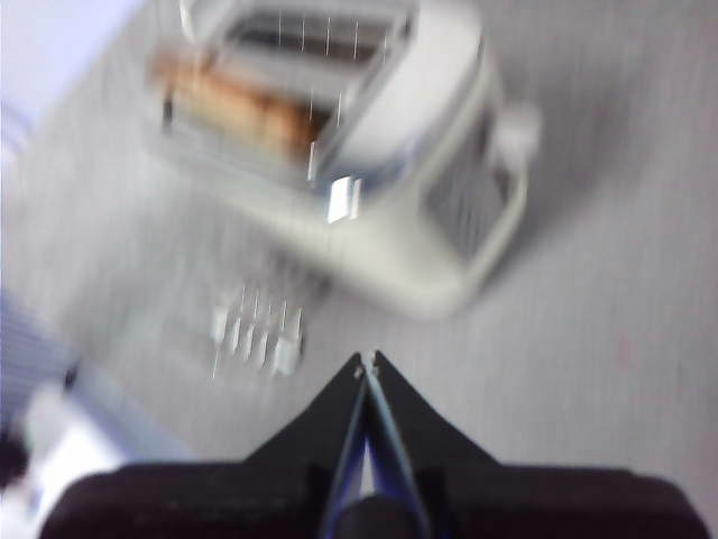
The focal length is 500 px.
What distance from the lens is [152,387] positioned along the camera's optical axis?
49.0cm

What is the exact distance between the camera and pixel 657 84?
40.2 centimetres

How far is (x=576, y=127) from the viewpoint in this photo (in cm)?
41.7

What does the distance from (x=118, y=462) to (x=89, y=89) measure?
22.88 inches

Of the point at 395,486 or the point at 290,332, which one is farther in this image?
the point at 290,332

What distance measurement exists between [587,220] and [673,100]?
0.117 meters

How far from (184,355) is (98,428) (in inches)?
4.74

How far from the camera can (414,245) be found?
29.9cm

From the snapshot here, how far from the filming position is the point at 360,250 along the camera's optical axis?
30.6 centimetres

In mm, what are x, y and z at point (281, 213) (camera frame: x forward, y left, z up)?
(316, 54, 34)

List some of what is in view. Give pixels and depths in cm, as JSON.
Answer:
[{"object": "toaster", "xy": [370, 167], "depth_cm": 25.9}]

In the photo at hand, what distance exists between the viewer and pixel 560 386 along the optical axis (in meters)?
0.345

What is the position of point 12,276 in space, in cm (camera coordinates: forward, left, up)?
(65.6, 45.9, -1.2)

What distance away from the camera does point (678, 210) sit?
359 mm

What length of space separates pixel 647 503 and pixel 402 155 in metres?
0.219

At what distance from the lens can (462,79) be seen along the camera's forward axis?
0.264 metres

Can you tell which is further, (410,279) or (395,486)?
(410,279)

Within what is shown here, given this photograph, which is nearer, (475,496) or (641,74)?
(475,496)
